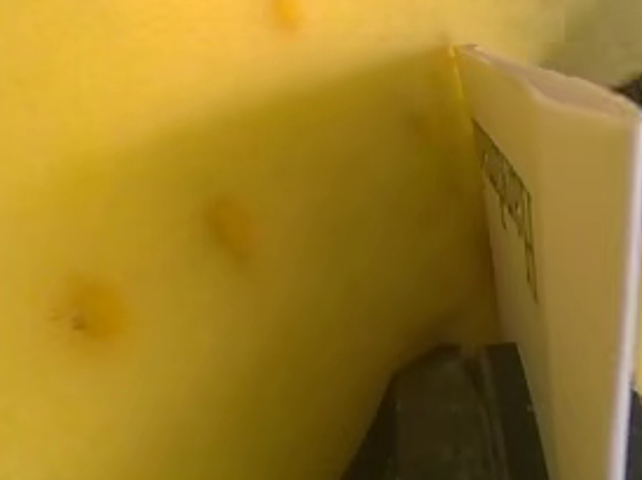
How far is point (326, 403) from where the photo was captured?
0.080 meters

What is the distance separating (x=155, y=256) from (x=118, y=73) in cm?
1.4

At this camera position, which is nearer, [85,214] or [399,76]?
[85,214]

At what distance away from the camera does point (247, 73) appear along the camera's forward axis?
8.2 cm

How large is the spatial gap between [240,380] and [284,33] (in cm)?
3.3

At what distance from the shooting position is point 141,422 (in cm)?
6.7

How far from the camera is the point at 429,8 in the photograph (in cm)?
11.1

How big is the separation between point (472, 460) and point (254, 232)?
26 mm

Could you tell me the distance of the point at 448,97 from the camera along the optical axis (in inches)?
4.37

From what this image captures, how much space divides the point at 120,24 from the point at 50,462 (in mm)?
32

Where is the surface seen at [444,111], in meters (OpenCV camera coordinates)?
(0.015, -0.015, 0.110)

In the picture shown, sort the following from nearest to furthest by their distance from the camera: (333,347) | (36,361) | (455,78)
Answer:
(36,361), (333,347), (455,78)

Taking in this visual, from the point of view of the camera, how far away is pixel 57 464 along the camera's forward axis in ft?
0.202

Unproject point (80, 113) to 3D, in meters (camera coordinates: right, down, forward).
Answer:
(-0.017, -0.009, 0.067)

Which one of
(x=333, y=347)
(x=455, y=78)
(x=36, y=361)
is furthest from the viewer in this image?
(x=455, y=78)

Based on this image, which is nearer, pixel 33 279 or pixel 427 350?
pixel 33 279

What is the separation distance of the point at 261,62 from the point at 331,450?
35mm

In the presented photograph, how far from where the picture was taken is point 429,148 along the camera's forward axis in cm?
10.5

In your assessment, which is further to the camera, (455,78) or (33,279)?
(455,78)

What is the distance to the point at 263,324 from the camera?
77mm

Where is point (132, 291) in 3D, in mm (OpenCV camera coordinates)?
(-14, 4, 68)

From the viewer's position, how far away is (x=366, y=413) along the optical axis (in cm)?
8.4
